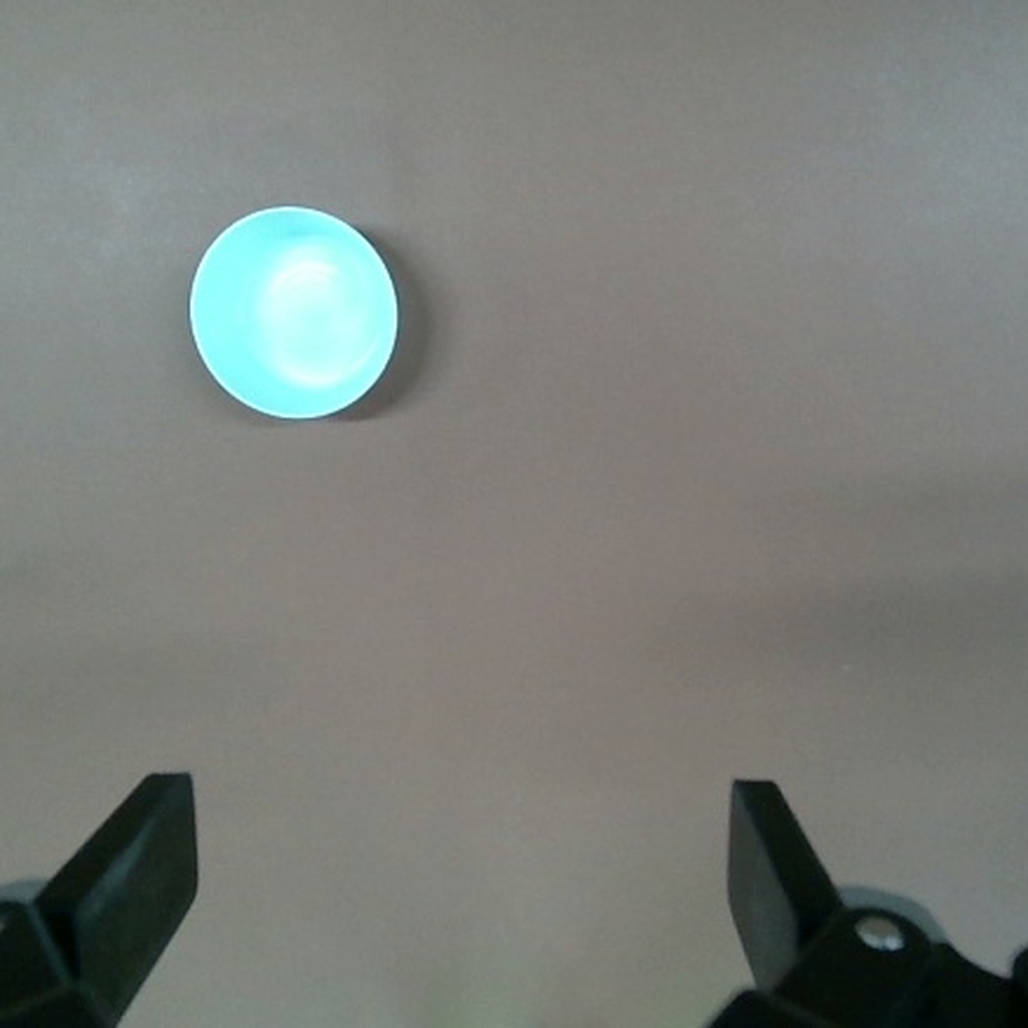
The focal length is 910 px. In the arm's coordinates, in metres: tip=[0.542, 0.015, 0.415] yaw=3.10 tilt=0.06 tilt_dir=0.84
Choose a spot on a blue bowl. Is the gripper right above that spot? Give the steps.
Blue bowl: pixel (294, 294)
Where the gripper would land: (531, 459)
Offset right in the image ≈ -0.144 m
Offset up in the image ≈ 0.103 m
Image right, in the arm's axes = (cos(yaw), sin(yaw)) = (cos(3.10), sin(3.10)) = (-0.999, 0.042)
Image up, in the arm's axes = (-sin(yaw), cos(yaw)) = (-0.042, -0.999)
Move = offset right × image right + offset up × image up = -0.144 × (-0.999, 0.042) + 0.103 × (-0.042, -0.999) = (0.140, -0.109) m
Target = tip + move = (0.542, 0.015) + (0.140, -0.109) = (0.682, -0.094) m
Length of the move = √(0.140² + (-0.109)²) = 0.177 m
Lined up (within 0.02 m)? 0.177 ≥ 0.02, so no
